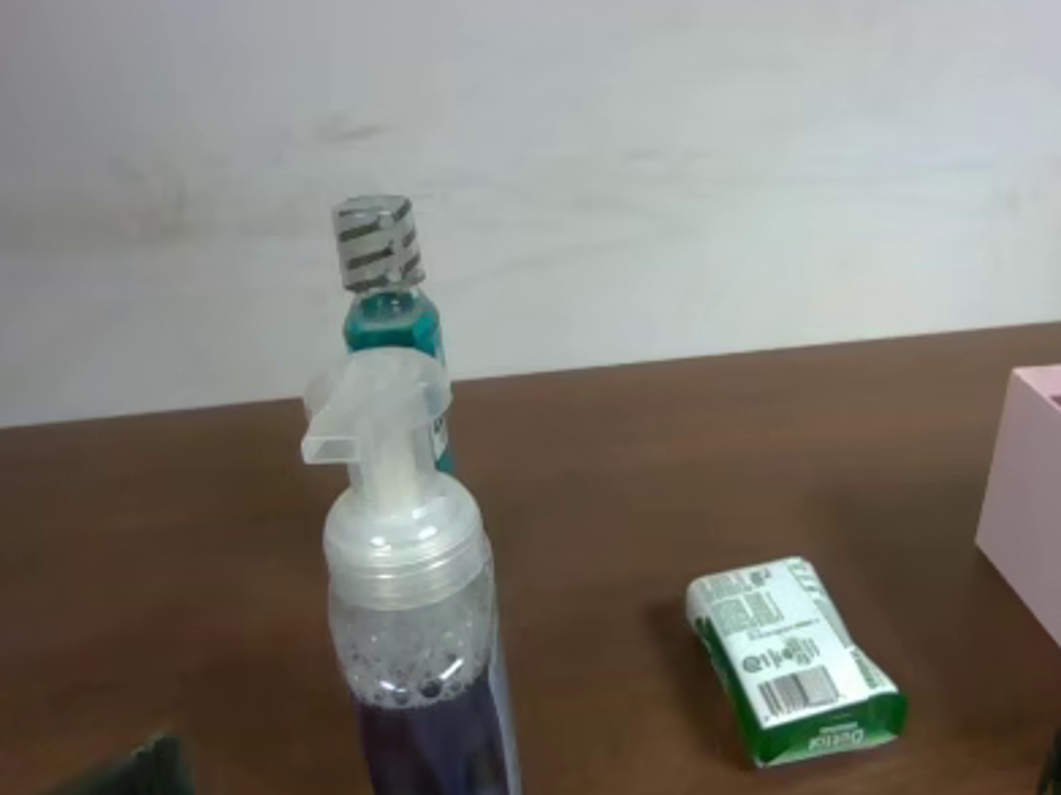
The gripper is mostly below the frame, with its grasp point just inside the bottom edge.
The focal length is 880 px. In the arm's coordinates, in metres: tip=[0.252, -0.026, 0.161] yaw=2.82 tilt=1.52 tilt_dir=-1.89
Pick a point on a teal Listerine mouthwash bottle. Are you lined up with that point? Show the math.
Teal Listerine mouthwash bottle: at (392, 316)
Spot straight below the gripper: below the image
Error right in the image ≈ -0.094 m
Error up in the image ≈ 0.261 m
Image right, in the arm's axes = (cos(yaw), sin(yaw)) = (cos(2.82), sin(2.82)) = (-0.949, 0.316)
Image up, in the arm's axes = (-sin(yaw), cos(yaw)) = (-0.316, -0.949)
Move = error right * image right + error up * image up = -0.094 * (-0.949, 0.316) + 0.261 * (-0.316, -0.949) = (0.007, -0.277) m
New position = tip + move = (0.252, -0.026) + (0.007, -0.277) = (0.259, -0.303) m
Length of the move = sqrt(0.007^2 + (-0.277)^2) = 0.277 m
Lined up (within 0.02 m)? 0.277 >= 0.02, so no
